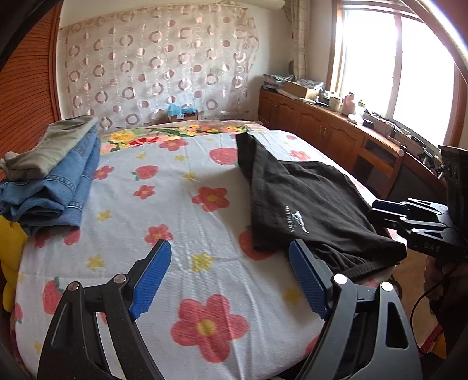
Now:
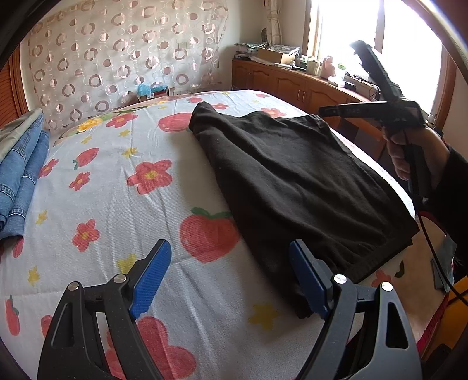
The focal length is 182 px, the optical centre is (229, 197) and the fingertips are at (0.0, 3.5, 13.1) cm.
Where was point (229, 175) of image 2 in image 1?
[270, 204]
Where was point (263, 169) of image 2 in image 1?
[294, 201]
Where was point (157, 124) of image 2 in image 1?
[209, 154]
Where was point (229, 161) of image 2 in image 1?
[269, 193]
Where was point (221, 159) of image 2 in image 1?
[264, 192]
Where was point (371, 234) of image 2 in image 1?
[366, 252]
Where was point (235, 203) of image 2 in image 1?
[274, 224]
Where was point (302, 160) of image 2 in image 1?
[323, 196]
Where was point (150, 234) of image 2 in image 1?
[217, 240]
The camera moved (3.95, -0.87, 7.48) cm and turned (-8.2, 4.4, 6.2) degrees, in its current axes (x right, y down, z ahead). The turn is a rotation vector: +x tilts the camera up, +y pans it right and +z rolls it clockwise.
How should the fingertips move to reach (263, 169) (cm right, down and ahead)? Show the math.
Same point in image 1: (294, 201)
Lens distortion: too large to triangulate
Depth: about 17.7 cm
Right of the camera = (x - centre x) * depth / focal length = (263 - 229) * 17.7 / 182 = 3.3 cm
Down from the camera = (y - centre y) * depth / focal length = (169 - 197) * 17.7 / 182 = -2.7 cm
Offset = (right, down, depth) - fingertips = (3.3, -2.7, 17.7) - (0.0, 3.5, 13.1) = (3.3, -6.2, 4.6) cm
Between the fingers? no
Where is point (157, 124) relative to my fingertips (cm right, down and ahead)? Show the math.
Same point in image 1: (209, 154)
Lens distortion: too large to triangulate
Depth: about 27.0 cm
Right of the camera: about -12.0 cm
Down from the camera: about -12.3 cm
Offset = (right, down, depth) - fingertips = (-12.0, -12.3, 27.0) - (0.0, 3.5, 13.1) = (-12.0, -15.8, 13.9) cm
Between the fingers? no
